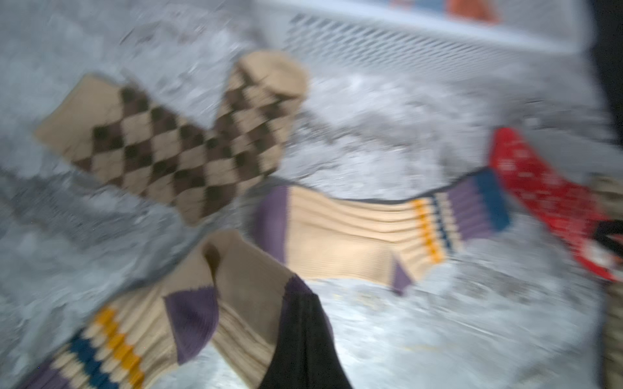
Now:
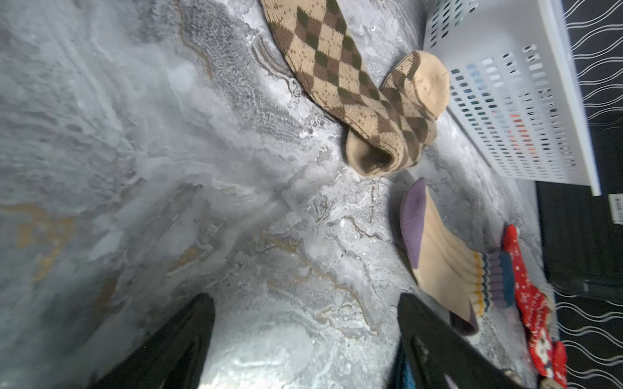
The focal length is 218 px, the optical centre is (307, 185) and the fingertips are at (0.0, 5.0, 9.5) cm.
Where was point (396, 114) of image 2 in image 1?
[223, 146]
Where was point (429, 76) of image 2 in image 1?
[271, 66]
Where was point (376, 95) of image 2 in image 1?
[201, 139]
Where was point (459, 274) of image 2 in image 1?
[379, 240]
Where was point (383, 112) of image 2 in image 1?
[198, 161]
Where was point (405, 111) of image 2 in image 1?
[244, 128]
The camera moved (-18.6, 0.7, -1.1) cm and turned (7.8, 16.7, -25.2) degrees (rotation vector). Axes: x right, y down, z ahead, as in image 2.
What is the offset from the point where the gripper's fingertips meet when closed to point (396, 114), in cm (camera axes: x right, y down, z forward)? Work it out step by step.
In image 1: (223, 146)
Lens distortion: small
With the camera's turn undone = (223, 146) rotated by (-7.8, -16.7, 25.2) degrees = (168, 121)
Disparity in x = 168 - 396 = -228 px
Pixels from centre = 168 - 307 = -139 px
Depth = (focal length * move right - pixels from centre * move ahead) / disparity = (218 * (-18.6) - (-139) * (-1.1)) / (-228) = (-4054.8 - 152.9) / (-228) = -4207.7 / (-228) = 18.5 cm
Right of the camera ~ 7.5 cm
Down from the camera ~ -5.6 cm
Offset = (right, down, depth) - fingertips = (7.5, -5.6, 18.5) - (0.0, 5.0, 9.5) = (7.5, -10.6, 9.0) cm
Between the fingers? no
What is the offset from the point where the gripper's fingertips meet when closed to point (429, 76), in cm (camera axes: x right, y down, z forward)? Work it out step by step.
In image 1: (271, 66)
Lens distortion: small
With the camera's turn undone = (271, 66) rotated by (-7.8, -16.7, 25.2) degrees = (257, 79)
Disparity in x = 257 - 429 = -172 px
Pixels from centre = 257 - 307 = -50 px
Depth = (focal length * move right - pixels from centre * move ahead) / disparity = (218 * (-18.6) - (-50) * (-1.1)) / (-172) = (-4054.8 - 55) / (-172) = -4109.8 / (-172) = 23.9 cm
Right of the camera ~ 13.5 cm
Down from the camera ~ -11.1 cm
Offset = (right, down, depth) - fingertips = (13.5, -11.1, 23.9) - (0.0, 5.0, 9.5) = (13.5, -16.1, 14.4) cm
Between the fingers? no
